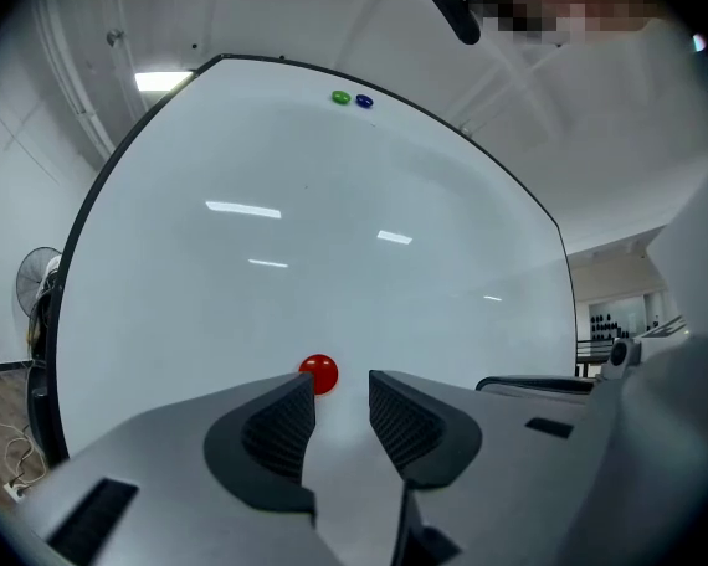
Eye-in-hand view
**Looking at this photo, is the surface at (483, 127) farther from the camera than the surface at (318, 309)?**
Yes

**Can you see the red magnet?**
Yes

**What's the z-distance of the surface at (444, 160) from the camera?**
From the viewpoint of this photo, the surface at (444, 160) is 0.258 m away.

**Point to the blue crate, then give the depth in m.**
There isn't a blue crate in this view.

